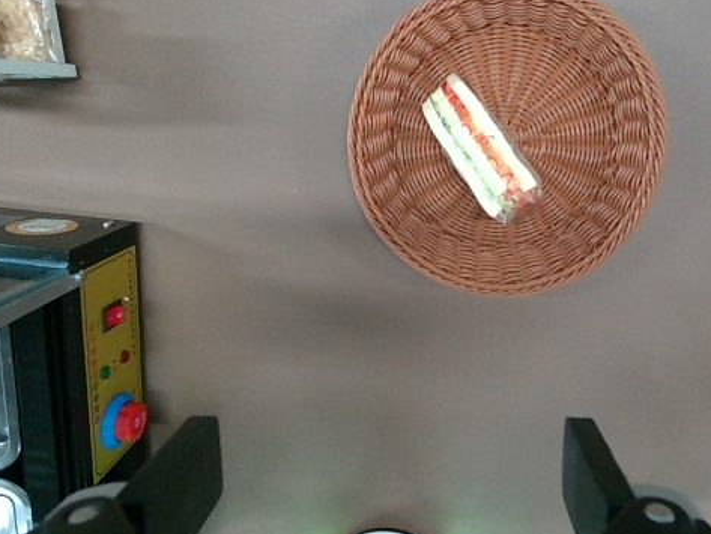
Could you estimate how far the basket seen at (x=405, y=50) is from the fingertips of the gripper? Tell me briefly. Answer: About 438 mm.
How far does the hand have to reach forward to get level with the sandwich seen at (x=478, y=146)? Answer in a sentence. Answer: That'd be 355 mm.
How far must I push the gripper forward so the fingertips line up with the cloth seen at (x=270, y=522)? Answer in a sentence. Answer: I don't see the cloth anywhere in the frame.
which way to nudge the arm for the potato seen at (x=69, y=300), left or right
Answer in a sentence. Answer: I don't see any potato in this image.
